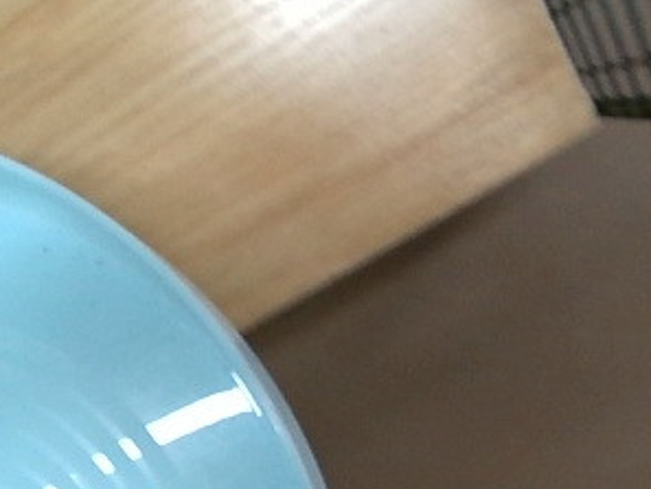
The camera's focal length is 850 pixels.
[request] Let me know whether the spot at column 608, row 457 is farther from the camera than 28 inches.
[reply] no
[request] Along the viewing direction, how far away is the spot at column 222, row 273?
[reply] 7.4 inches
[request] What depth does the camera see the spot at column 356, row 200 at?
[reply] 7.2 inches
